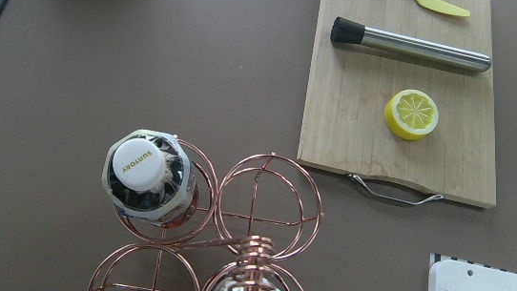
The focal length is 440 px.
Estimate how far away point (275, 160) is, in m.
0.53
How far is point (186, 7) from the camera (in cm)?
59.2
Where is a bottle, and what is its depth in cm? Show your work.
Location: (149, 171)
Opposite edges: (143, 220), (159, 133)
Apparent size = √((159 - 143)² + (220 - 133)²) = 88 px
Physical size ≈ 6.9 cm
Distance from the camera = focal length × physical size / apparent size = 440 × 6.9 / 88 = 34.5 cm
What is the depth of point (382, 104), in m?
0.55
